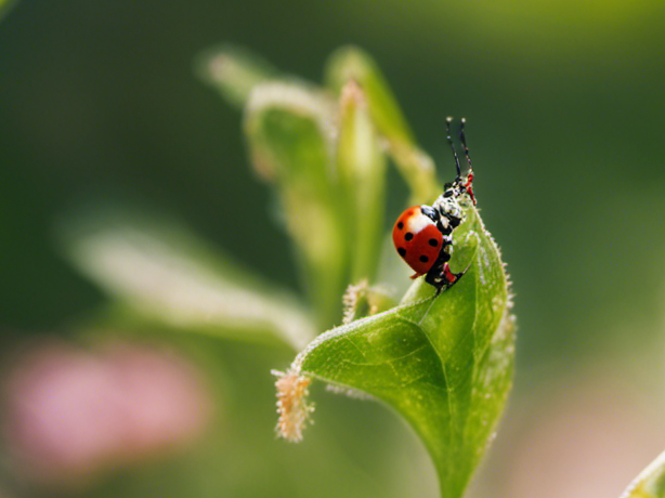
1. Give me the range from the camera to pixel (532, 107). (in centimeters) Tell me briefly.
The distance between the lens and pixel (532, 107) is 25.4 centimeters.
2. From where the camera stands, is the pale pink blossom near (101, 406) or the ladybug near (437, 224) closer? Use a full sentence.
In the depth comparison of the pale pink blossom near (101, 406) and the ladybug near (437, 224), the closer one is the ladybug.
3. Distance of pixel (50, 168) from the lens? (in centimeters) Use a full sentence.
In this image, the depth of pixel (50, 168) is roughly 23.0 centimeters.
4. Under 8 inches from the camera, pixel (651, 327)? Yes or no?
No
